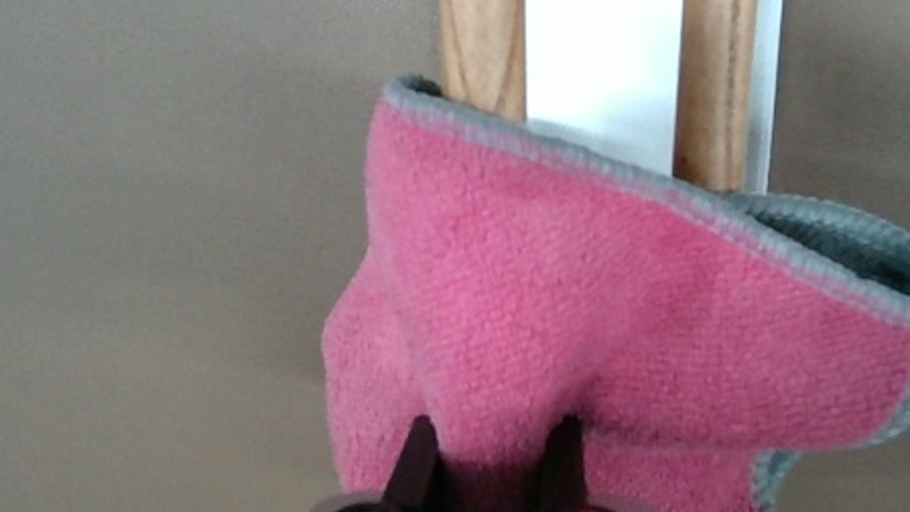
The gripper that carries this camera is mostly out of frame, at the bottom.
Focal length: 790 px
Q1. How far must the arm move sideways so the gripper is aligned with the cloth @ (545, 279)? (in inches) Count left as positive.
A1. -0.4

